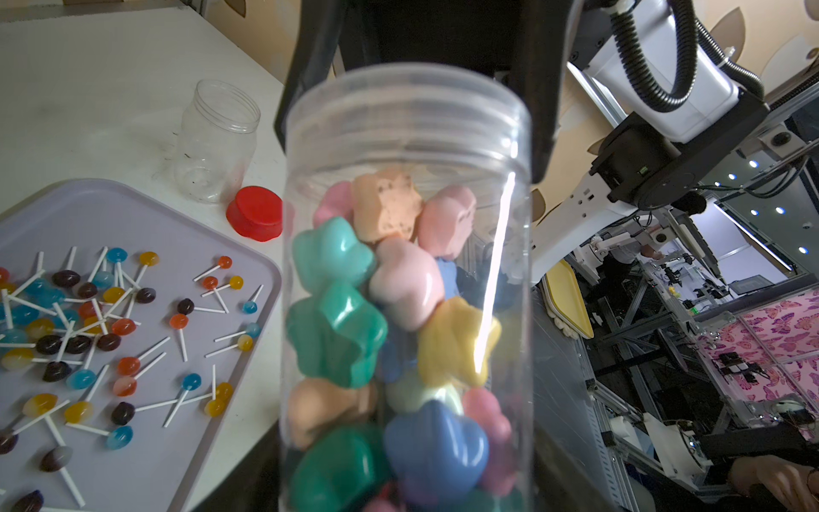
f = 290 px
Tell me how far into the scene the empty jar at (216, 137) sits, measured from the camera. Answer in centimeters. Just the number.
30.8
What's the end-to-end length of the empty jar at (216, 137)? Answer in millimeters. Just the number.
140
